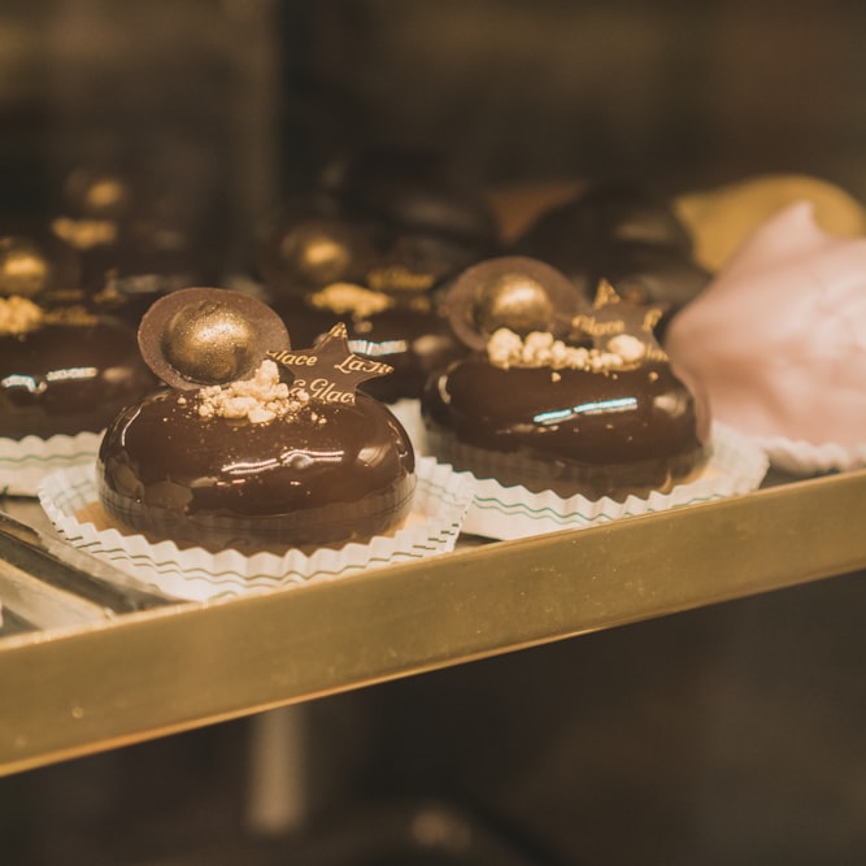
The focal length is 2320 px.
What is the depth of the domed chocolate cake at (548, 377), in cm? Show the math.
Opposite edges: (421, 404), (708, 404)
True size: about 7.1 cm
Size in pixels = 708 - 421 = 287 px
Depth = focal length * true size / size in pixels = 2320 * 7.1 / 287 = 57.4 cm
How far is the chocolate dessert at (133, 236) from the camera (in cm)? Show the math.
Opposite edges: (68, 175), (140, 317)
True size: about 5.2 cm
Size in pixels = sqrt((140 - 68)^2 + (317 - 175)^2) = 159 px
Depth = focal length * true size / size in pixels = 2320 * 5.2 / 159 = 75.9 cm
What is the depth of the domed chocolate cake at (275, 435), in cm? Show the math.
Opposite edges: (96, 455), (416, 455)
True size: about 7.2 cm
Size in pixels = 416 - 96 = 320 px
Depth = focal length * true size / size in pixels = 2320 * 7.2 / 320 = 52.2 cm
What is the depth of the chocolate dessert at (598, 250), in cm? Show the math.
Opposite edges: (557, 205), (697, 296)
True size: about 5.1 cm
Size in pixels = sqrt((697 - 557)^2 + (296 - 205)^2) = 167 px
Depth = focal length * true size / size in pixels = 2320 * 5.1 / 167 = 70.9 cm
